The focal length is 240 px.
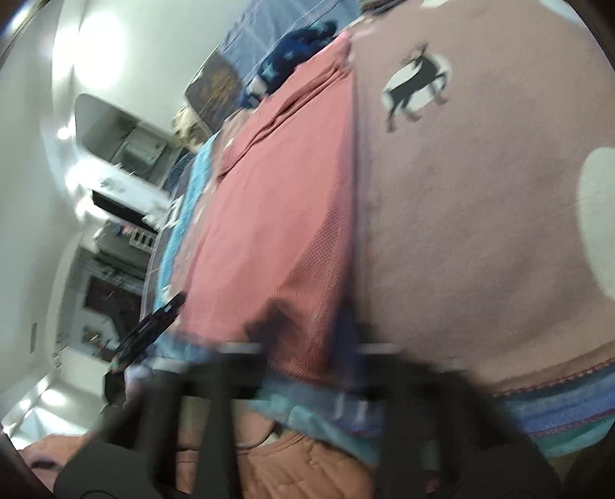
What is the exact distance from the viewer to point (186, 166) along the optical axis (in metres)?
1.112

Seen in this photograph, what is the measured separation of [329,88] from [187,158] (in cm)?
140.2

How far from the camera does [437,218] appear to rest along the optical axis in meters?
0.103

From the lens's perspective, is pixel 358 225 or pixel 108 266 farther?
pixel 108 266

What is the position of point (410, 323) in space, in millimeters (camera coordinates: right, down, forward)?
(46, 37, 95)

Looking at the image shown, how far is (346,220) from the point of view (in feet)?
0.466

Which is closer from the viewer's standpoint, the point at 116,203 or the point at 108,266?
the point at 116,203

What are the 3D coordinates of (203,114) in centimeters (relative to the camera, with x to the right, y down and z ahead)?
(-69.2, -85.5, 128.6)

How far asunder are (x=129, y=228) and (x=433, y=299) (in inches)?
196.37

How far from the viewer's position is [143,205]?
2899 millimetres

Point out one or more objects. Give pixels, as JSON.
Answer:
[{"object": "garment", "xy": [276, 214]}]

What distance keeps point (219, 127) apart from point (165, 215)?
0.664m

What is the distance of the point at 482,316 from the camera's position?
0.071m

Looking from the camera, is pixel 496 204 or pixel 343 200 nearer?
pixel 496 204

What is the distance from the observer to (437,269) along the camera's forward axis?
95mm

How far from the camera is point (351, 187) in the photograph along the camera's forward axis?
0.155 meters

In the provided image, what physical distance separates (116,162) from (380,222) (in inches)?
168.07

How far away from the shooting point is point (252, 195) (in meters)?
0.288
